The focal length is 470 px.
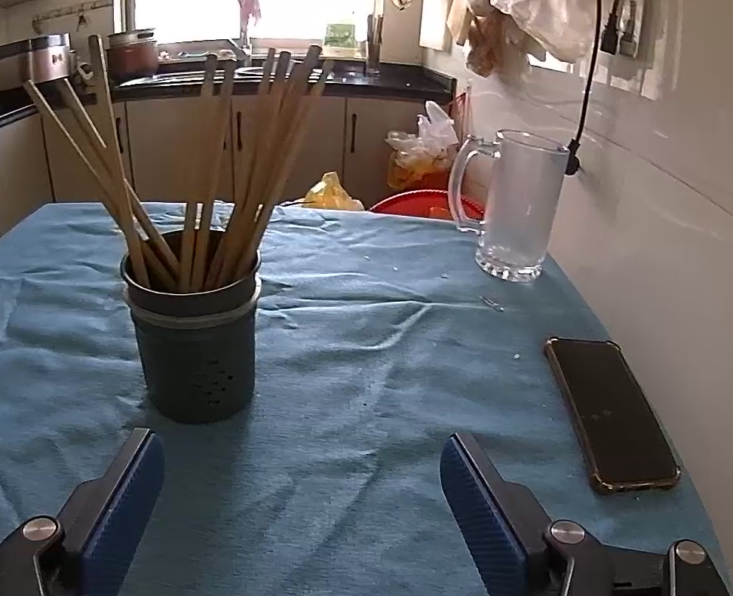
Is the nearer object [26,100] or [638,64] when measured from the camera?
[638,64]

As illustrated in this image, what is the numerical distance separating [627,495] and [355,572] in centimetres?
19.1

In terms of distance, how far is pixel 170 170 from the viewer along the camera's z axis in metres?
1.444

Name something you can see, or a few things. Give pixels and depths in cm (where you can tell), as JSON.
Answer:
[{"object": "black phone", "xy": [611, 413], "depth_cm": 31.3}, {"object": "chopsticks", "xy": [207, 192], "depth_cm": 27.1}, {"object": "dark round holder", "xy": [192, 346], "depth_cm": 23.9}, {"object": "blue towel-like cloth", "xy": [309, 546], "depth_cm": 21.5}, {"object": "clear glass mug", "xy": [517, 203]}]

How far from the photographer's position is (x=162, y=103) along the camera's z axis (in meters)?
1.316

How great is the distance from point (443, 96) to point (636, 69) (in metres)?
0.946

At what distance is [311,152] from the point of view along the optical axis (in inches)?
57.29

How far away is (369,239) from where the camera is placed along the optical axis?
0.535 m

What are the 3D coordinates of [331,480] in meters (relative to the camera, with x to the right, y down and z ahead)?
(-0.018, 0.106, 0.255)

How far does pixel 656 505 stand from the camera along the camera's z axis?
9.84 inches

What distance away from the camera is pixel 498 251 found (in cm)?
49.7

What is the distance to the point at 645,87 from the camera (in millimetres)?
480

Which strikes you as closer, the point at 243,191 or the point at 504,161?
the point at 243,191

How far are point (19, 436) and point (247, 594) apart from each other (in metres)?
0.184

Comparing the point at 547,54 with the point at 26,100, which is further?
the point at 26,100

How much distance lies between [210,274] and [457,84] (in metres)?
1.312

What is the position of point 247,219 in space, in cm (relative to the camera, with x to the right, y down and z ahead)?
(-7.0, -4.7, 26.7)

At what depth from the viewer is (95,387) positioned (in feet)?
0.930
